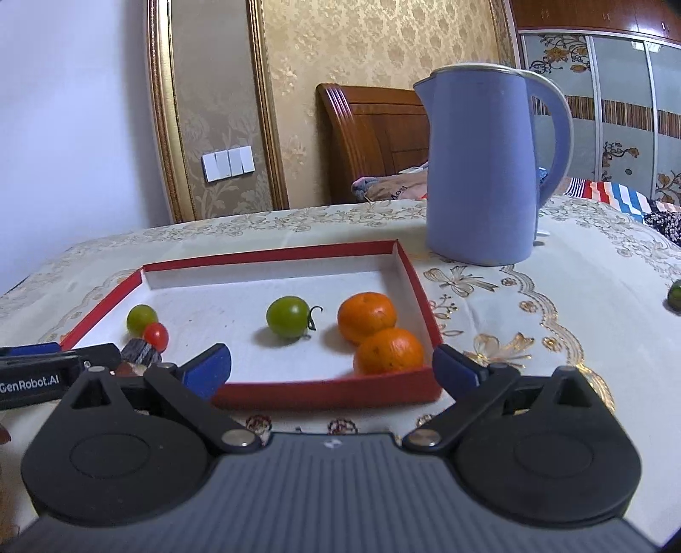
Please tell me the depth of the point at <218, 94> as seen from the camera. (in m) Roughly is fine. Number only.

0.88

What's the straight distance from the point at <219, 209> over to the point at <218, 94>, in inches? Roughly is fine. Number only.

16

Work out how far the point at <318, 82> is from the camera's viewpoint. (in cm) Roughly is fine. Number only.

114

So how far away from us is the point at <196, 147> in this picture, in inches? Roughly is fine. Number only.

35

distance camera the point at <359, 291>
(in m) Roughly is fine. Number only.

0.31

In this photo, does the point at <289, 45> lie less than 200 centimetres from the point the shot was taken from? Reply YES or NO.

YES

